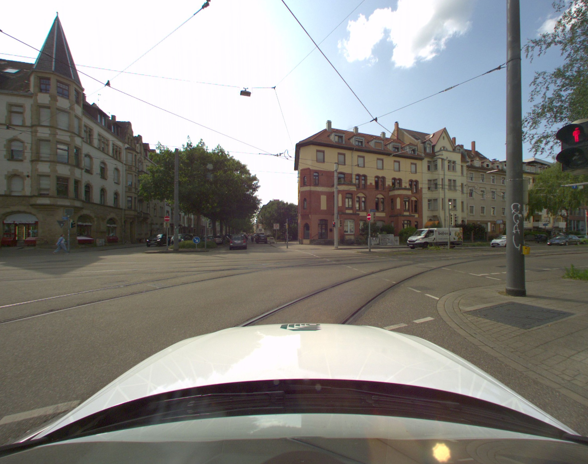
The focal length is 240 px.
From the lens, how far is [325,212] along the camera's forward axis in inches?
1393

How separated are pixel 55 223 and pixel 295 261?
28.0 metres

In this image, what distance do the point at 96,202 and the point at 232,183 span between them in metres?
18.4

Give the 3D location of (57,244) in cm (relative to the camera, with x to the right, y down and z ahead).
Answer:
(-2010, 101, 2095)

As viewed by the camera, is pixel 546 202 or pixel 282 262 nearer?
pixel 282 262

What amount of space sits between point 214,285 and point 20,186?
32053 millimetres

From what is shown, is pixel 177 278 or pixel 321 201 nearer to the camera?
pixel 177 278

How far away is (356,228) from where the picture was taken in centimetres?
3483

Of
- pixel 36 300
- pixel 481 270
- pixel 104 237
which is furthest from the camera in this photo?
pixel 104 237

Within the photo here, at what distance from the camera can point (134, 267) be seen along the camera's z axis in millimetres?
11540

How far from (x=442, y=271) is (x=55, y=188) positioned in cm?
3508

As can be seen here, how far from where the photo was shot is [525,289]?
6415mm

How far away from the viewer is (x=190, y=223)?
3066 inches

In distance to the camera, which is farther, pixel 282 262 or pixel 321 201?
pixel 321 201

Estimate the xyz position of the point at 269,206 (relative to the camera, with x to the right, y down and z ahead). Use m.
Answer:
(-6.51, -6.74, 65.15)

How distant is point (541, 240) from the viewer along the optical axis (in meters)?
38.8

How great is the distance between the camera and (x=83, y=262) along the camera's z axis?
13981mm

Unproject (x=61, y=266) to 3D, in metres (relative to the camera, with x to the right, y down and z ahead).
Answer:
(-11.49, 1.68, 12.19)

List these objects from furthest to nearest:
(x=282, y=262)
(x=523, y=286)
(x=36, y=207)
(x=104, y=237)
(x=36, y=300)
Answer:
(x=104, y=237) → (x=36, y=207) → (x=282, y=262) → (x=523, y=286) → (x=36, y=300)

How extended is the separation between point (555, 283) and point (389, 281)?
15.8ft

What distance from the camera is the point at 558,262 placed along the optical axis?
12706 mm

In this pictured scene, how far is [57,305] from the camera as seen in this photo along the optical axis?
5.34 meters

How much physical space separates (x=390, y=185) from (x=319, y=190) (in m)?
13.1
